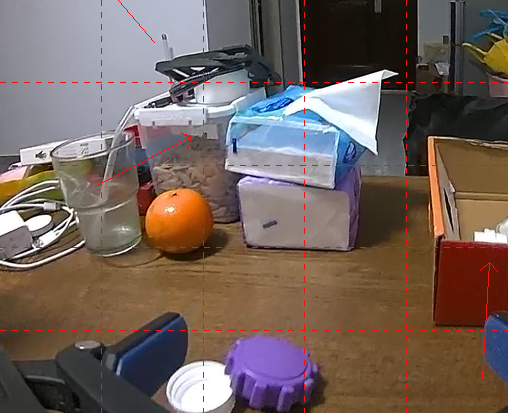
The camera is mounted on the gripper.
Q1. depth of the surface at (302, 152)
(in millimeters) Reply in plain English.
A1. Its depth is about 379mm.

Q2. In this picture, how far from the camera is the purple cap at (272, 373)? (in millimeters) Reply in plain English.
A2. The depth is 246mm.

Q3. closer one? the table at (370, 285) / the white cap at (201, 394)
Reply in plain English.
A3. It's the white cap.

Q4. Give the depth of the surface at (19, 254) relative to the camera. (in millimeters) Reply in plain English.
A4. Close to 459mm.

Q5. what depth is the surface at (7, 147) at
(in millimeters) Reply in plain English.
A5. About 3310mm from the camera.

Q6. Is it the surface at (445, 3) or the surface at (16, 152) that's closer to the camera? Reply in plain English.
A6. The surface at (16, 152) is in front.

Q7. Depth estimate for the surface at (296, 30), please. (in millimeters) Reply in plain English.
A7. It's roughly 4365mm from the lens.

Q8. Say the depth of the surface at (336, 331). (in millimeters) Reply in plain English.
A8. About 313mm from the camera.

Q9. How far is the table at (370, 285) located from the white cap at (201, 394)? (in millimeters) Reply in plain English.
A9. Best guess: 166mm.

